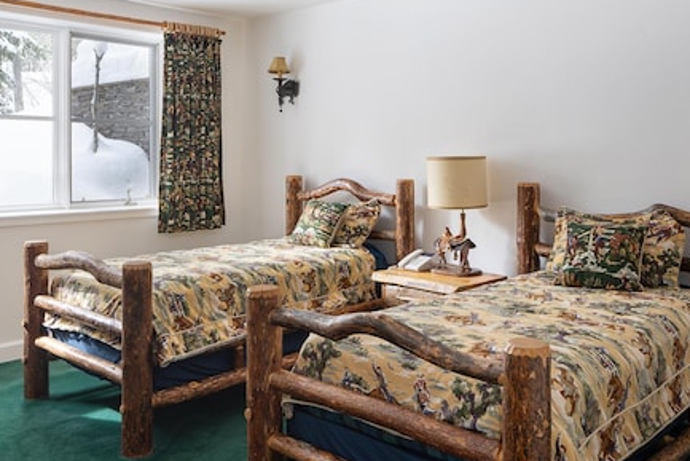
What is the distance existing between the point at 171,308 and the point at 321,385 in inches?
47.6

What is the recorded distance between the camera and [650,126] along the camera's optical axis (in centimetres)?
350

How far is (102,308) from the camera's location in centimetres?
334

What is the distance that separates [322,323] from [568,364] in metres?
0.77

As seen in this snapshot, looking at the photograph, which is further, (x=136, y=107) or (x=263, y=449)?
(x=136, y=107)

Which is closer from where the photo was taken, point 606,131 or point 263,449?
point 263,449

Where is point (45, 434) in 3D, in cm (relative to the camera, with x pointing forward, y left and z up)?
(328, 140, -95)

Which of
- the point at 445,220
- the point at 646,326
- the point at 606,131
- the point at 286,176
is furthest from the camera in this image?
the point at 286,176

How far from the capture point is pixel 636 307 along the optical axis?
2.82 m

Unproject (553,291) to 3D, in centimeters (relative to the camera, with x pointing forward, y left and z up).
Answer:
(317, -95, -27)

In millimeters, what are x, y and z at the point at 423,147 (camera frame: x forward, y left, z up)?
(4551, -516, 550)

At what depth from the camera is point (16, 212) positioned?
4499 mm

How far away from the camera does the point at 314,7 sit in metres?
5.13

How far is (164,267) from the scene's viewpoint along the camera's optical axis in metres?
3.77

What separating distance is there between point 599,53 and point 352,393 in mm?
2445

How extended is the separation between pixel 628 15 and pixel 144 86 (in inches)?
136

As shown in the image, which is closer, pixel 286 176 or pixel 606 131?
pixel 606 131

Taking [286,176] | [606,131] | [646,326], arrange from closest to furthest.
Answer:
[646,326], [606,131], [286,176]

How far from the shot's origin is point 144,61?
5220 mm

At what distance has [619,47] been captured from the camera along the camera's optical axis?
3583 millimetres

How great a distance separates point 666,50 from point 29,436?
3.59m

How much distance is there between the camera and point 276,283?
3770 mm

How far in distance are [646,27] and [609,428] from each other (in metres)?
2.25
